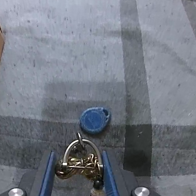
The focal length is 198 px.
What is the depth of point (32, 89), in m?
0.222
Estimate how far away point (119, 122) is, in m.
0.202
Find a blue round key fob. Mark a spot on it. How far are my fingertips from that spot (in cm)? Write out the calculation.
Where the fingertips would meet: at (80, 159), depth ≈ 12.9 cm
Blue round key fob: at (94, 122), depth ≈ 20.2 cm
Ahead = object depth - fingertip depth = 20.2 - 12.9 = 7.3 cm
Right of the fingertips ≈ 1.5 cm
Down from the fingertips ≈ -1.8 cm
Straight-line distance = √(ahead² + right² + down²) = √(7.3² + 1.5² + (-1.8)²) = 7.7 cm
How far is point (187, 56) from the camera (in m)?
0.233
